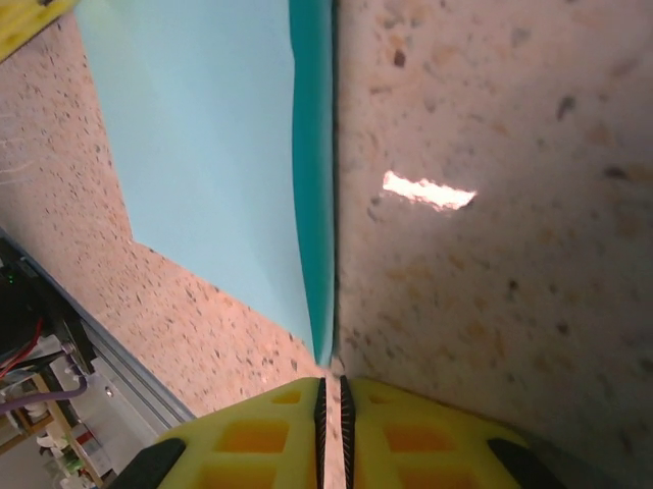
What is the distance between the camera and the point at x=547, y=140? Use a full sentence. The point at x=547, y=140 has a depth from the camera of 4.7 cm.
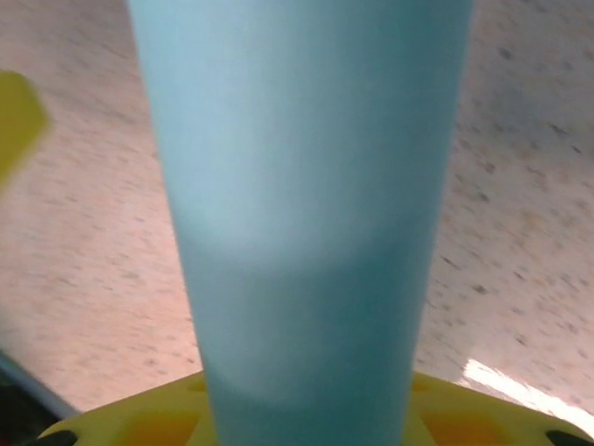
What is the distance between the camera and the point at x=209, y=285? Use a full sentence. The point at x=209, y=285 has a depth from the camera of 4.9 cm.
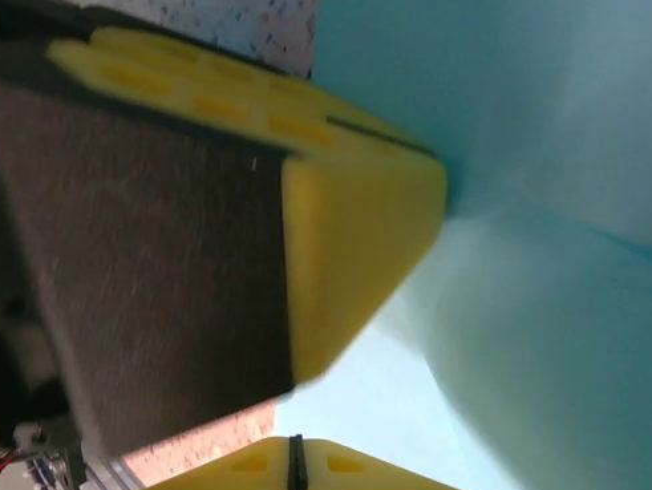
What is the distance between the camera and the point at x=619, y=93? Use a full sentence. The point at x=619, y=93 has a depth from the camera of 7.5 cm.
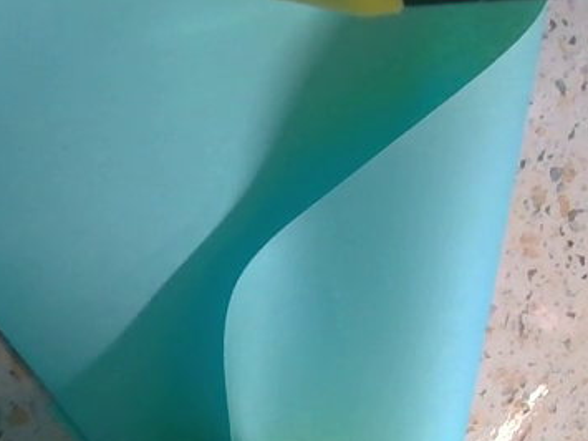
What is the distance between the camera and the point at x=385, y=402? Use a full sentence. The point at x=385, y=402 has a depth from the camera of 10.5 cm.
